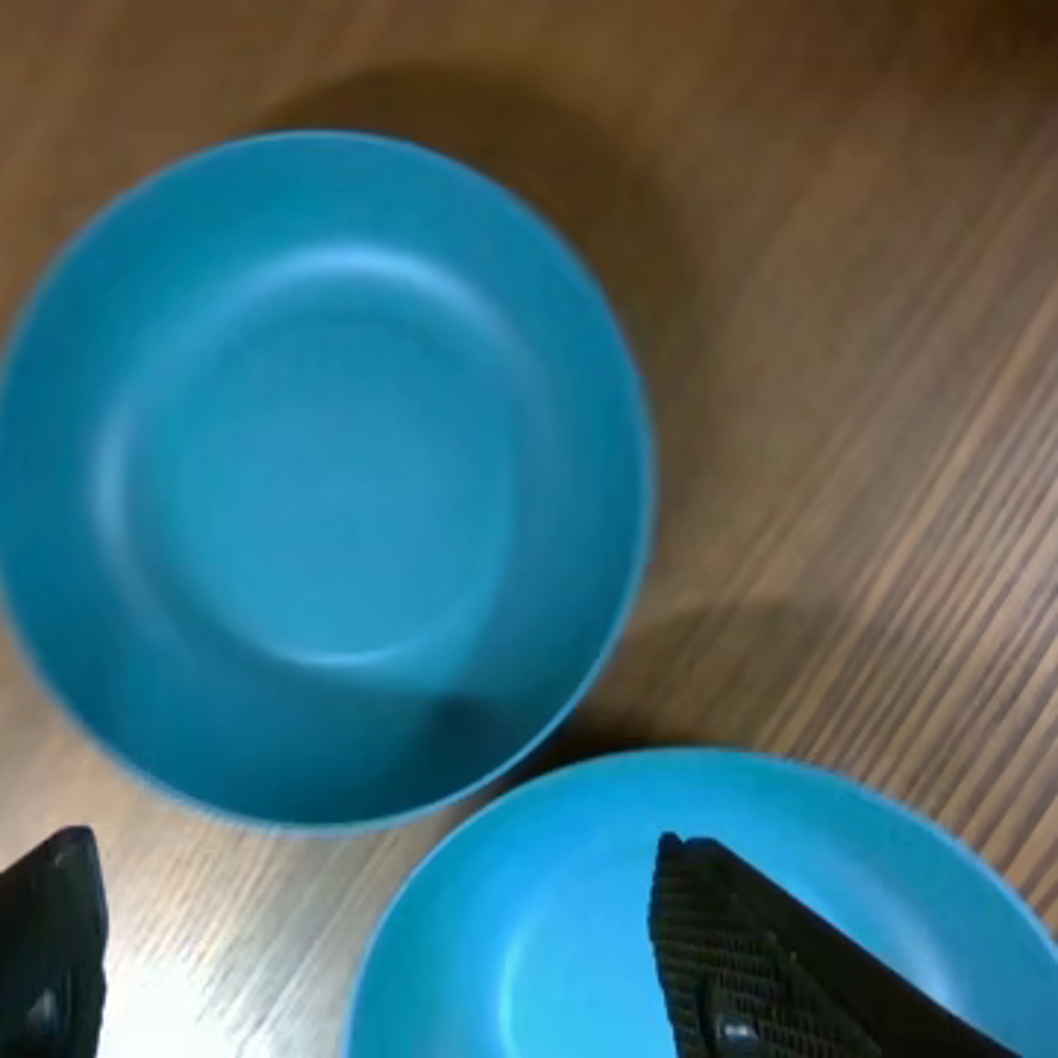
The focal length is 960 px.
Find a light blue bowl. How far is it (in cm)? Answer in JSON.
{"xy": [315, 456], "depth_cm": 31.7}
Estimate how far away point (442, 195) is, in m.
0.28
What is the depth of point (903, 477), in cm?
28.1
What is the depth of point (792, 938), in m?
0.07
